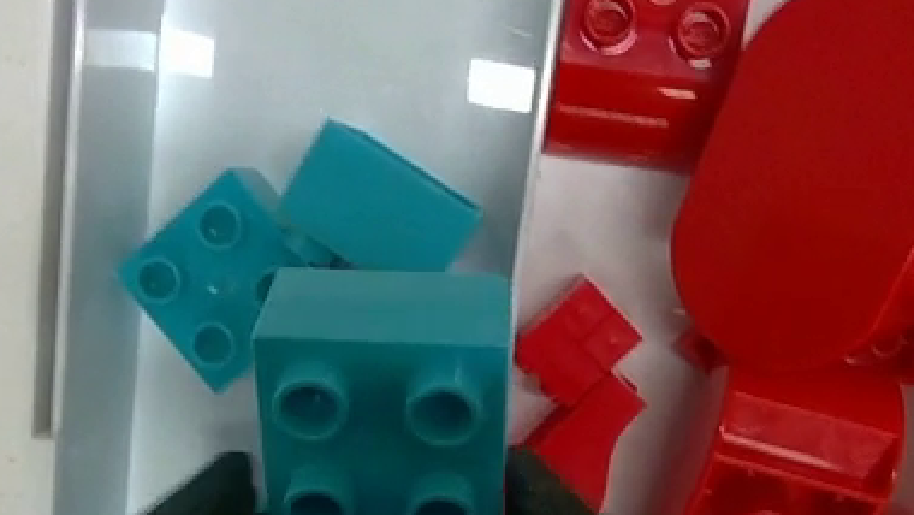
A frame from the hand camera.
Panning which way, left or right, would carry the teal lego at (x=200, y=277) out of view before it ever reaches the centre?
right
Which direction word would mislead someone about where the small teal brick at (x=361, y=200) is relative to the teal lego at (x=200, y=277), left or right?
left
